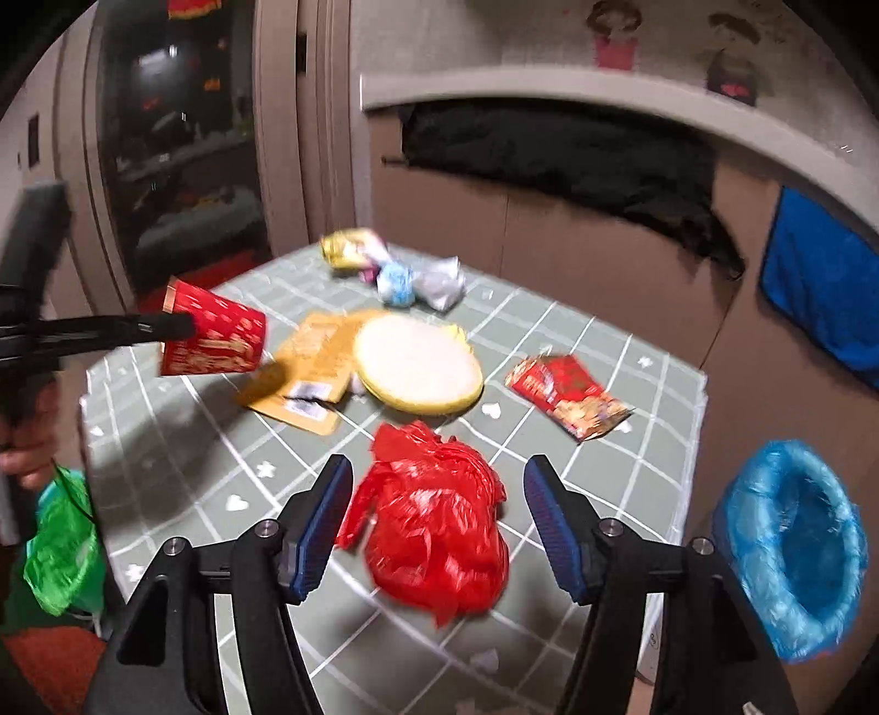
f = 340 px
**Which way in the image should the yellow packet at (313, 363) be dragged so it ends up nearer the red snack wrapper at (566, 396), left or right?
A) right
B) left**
A

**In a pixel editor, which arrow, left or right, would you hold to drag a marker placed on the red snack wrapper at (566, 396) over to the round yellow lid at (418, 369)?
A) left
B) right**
A

